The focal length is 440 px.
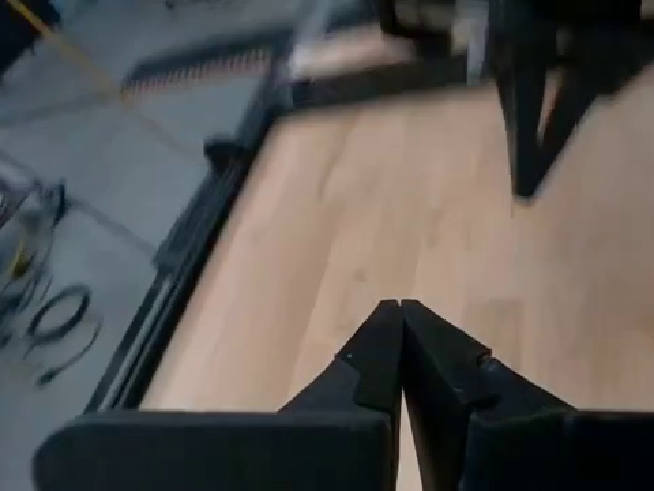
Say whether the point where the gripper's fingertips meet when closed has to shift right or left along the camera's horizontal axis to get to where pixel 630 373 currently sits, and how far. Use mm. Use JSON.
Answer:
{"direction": "right", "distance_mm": 184}

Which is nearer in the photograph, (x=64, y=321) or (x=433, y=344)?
(x=433, y=344)

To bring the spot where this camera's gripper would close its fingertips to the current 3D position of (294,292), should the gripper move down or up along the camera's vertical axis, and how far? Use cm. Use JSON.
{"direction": "down", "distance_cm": 2.6}

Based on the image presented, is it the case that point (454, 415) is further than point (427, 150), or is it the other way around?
point (427, 150)

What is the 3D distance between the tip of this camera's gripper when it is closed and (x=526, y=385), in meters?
0.05

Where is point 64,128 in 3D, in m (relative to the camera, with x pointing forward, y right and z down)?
(3.587, -2.030, -0.906)

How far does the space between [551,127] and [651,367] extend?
19.3 cm

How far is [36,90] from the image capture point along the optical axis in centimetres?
448.7

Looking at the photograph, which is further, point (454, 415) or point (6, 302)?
point (6, 302)

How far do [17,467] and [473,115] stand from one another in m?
2.01

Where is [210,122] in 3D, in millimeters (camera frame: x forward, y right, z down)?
(2693, -687, -734)

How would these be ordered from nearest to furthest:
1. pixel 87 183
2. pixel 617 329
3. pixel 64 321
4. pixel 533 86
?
pixel 533 86
pixel 617 329
pixel 64 321
pixel 87 183

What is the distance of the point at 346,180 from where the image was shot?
0.51 meters

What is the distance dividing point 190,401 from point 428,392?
38.5 centimetres

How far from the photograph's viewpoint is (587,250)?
0.34 metres

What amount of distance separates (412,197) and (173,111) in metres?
2.89

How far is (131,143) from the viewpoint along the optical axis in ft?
9.69

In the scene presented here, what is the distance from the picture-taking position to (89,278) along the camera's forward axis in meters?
2.22

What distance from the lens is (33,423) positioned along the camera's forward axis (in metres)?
1.78

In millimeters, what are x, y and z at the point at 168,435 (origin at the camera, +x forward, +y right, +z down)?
(36, -13, 15)

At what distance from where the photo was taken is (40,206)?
2.92 m

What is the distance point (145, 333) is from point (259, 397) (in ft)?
0.57

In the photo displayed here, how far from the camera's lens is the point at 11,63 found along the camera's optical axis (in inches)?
198.71

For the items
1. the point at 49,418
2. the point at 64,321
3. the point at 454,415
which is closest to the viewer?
the point at 454,415

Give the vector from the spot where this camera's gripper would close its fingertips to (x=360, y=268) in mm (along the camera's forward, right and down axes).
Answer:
(319, 14, 1)

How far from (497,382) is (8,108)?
218.51 inches

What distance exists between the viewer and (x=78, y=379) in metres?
1.82
